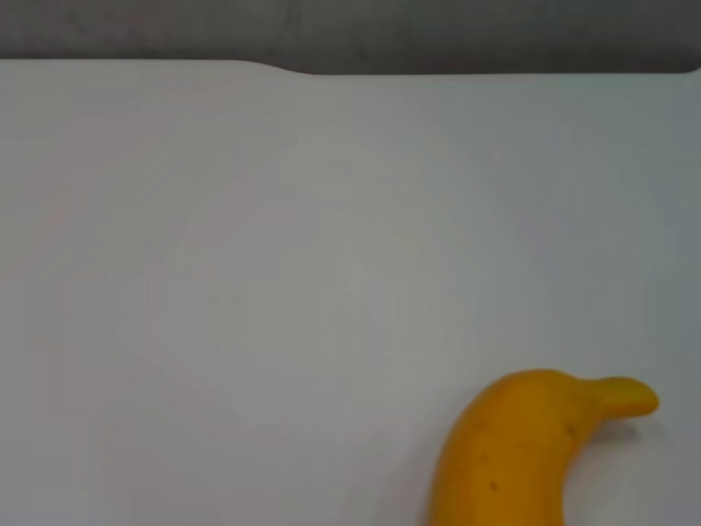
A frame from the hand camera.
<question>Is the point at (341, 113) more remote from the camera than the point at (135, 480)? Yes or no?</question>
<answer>yes</answer>
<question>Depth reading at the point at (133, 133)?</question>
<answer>38.5 centimetres</answer>
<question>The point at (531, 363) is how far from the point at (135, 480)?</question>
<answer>17.5 centimetres</answer>
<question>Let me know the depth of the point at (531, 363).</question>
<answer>30.4 centimetres</answer>
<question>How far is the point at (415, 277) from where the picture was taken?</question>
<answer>33.4 centimetres</answer>
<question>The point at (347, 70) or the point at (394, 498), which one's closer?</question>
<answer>the point at (394, 498)</answer>
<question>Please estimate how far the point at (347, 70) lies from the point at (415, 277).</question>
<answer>22.0 centimetres</answer>
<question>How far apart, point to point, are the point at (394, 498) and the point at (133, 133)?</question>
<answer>25.2 centimetres</answer>
